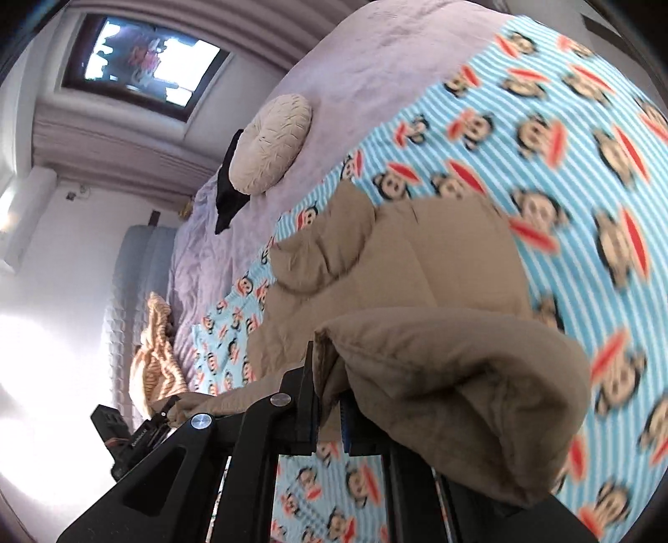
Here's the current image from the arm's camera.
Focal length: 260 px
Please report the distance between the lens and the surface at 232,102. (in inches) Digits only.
56.2

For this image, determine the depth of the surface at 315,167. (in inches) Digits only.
22.9

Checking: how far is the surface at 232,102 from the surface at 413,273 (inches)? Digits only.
75.3

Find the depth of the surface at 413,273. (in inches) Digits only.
11.6

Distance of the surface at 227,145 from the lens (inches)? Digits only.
68.5

